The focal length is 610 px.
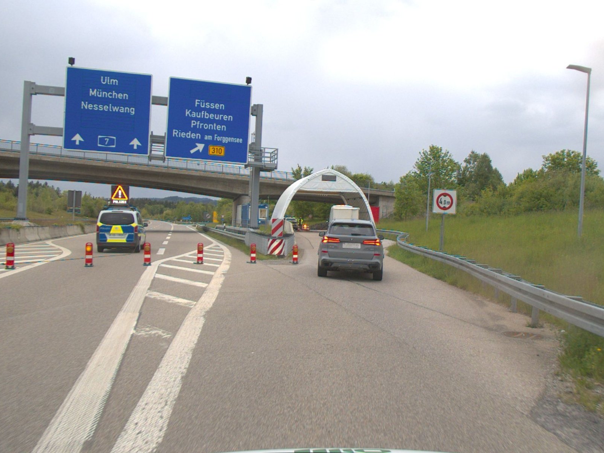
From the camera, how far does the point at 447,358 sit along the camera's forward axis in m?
7.22

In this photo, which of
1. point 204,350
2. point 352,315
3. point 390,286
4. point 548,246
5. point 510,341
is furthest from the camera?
point 548,246

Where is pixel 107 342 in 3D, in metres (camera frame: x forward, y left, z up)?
(7.68, 2.44, -1.38)

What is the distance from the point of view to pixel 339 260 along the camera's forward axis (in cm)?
1734

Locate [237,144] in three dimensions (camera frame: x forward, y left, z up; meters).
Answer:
(40.53, 4.31, 5.23)

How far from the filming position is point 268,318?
32.0 ft

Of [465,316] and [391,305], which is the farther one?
[391,305]

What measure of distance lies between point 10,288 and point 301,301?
6444 millimetres

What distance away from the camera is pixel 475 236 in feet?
97.6

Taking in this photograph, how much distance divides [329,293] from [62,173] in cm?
6388

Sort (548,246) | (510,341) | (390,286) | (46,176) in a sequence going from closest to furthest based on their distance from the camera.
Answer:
(510,341), (390,286), (548,246), (46,176)

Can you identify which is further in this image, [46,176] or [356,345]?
[46,176]

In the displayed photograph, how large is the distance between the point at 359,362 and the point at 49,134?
37.5 m

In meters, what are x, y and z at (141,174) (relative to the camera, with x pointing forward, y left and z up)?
(75.65, 19.87, 6.12)

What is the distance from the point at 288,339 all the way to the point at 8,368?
332 centimetres

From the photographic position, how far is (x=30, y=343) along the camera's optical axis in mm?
7534

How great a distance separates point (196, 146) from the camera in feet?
131

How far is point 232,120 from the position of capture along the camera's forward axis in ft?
133

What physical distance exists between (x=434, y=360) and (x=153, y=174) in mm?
72732

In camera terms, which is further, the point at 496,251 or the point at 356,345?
the point at 496,251

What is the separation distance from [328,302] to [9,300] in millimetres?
6002

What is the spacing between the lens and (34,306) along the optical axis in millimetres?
10679

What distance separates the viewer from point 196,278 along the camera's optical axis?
54.5 feet
